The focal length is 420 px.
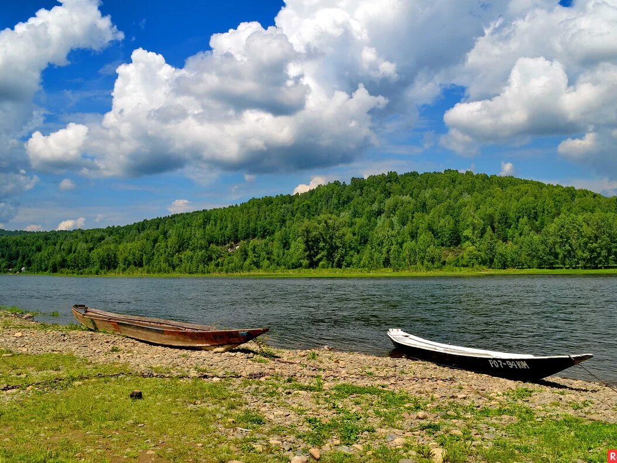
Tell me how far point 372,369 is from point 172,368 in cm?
1065

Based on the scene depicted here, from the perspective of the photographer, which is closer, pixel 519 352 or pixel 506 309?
pixel 519 352

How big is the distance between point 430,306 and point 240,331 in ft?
126

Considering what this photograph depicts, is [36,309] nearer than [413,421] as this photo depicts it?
No

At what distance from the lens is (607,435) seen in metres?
12.3

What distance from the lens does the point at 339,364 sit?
977 inches

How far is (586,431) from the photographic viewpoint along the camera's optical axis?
12929 millimetres

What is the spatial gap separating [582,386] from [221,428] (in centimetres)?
1881

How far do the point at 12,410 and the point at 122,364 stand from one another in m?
7.84

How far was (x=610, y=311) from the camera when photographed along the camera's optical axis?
49248 mm

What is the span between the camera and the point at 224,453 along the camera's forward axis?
10887 mm

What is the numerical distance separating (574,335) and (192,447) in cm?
3629

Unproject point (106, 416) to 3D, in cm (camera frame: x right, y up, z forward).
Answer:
(-634, -582, 1331)

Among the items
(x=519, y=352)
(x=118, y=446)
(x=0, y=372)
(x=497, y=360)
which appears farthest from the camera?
(x=519, y=352)

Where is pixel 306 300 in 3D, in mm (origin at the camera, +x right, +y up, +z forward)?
(-369, -11674, 71371)

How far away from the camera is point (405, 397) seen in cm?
1712

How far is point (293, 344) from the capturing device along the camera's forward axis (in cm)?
3413

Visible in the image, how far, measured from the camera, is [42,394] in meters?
15.6

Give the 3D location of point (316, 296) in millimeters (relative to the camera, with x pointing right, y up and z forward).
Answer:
(1535, -12101, 77910)

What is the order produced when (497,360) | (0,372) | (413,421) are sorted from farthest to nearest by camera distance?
(497,360)
(0,372)
(413,421)

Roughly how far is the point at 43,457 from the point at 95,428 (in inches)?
81.3

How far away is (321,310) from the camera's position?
56.3m

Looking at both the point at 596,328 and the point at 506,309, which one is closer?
the point at 596,328
